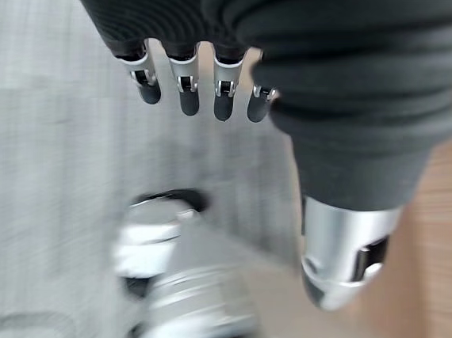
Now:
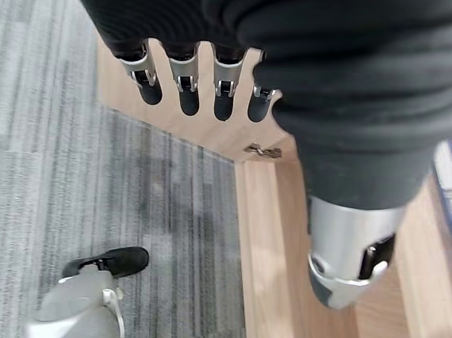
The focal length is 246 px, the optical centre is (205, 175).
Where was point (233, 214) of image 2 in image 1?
hidden
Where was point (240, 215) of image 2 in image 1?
hidden
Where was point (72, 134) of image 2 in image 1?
hidden
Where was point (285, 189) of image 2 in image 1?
hidden
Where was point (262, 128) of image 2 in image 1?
hidden
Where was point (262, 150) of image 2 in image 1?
hidden
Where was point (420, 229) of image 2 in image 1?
out of view
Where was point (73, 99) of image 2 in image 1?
hidden
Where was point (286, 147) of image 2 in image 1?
hidden
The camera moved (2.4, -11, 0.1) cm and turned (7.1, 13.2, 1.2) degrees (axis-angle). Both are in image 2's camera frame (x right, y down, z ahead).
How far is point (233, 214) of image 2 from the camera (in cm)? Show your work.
Same point in image 1: hidden, so can't triangulate
Estimated depth ≈ 73.2 cm
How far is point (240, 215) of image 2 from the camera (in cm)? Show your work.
Same point in image 1: hidden, so can't triangulate
Estimated depth ≈ 71.8 cm
